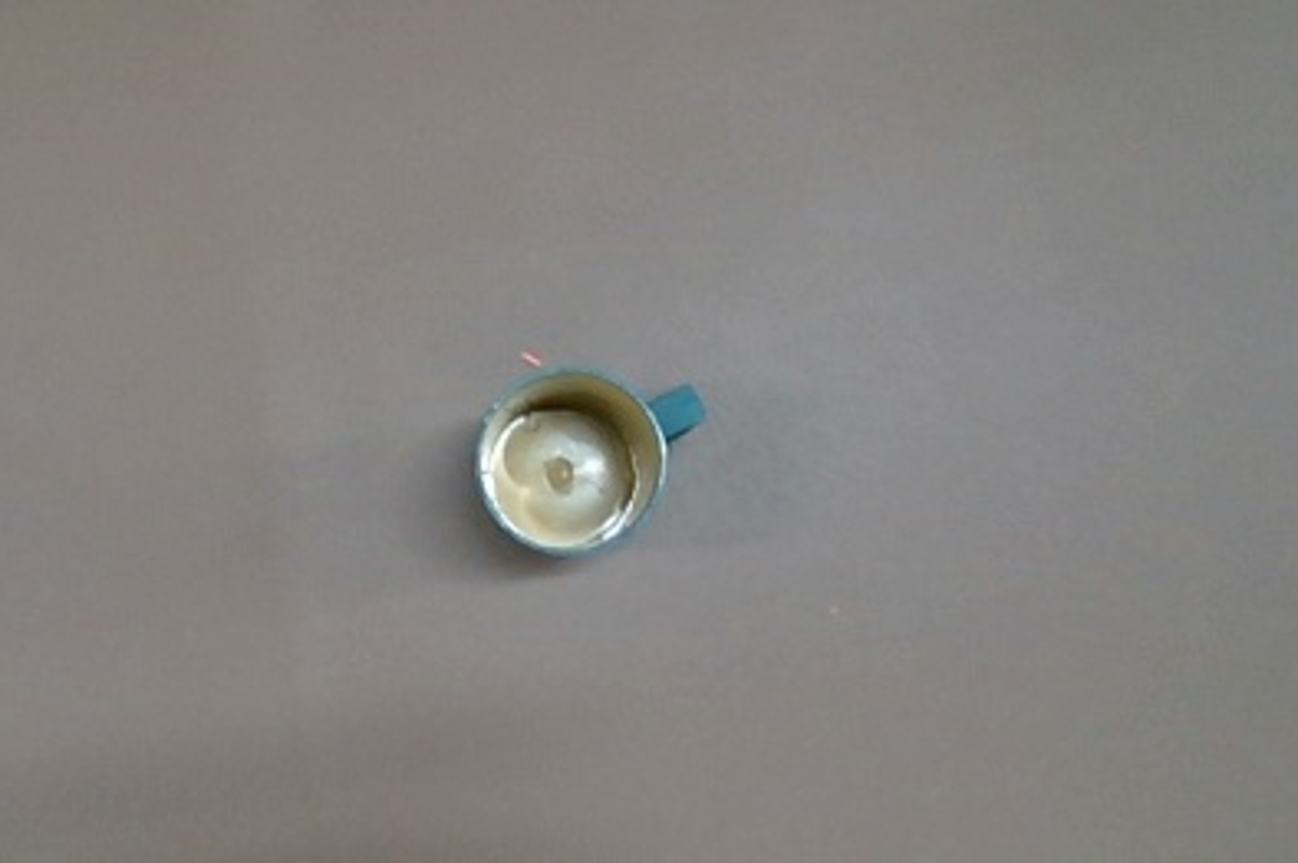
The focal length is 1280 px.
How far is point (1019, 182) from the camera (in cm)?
64.3
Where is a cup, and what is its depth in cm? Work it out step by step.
Location: (568, 443)
Endpoints: (480, 448), (665, 478)
Apparent span = sqrt((665 - 480)^2 + (478 - 448)^2) = 187 px
True span: about 9.1 cm
Distance from the camera = focal length * true span / apparent span = 1280 * 9.1 / 187 = 62.3 cm
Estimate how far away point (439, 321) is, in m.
0.653
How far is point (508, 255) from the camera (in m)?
0.653
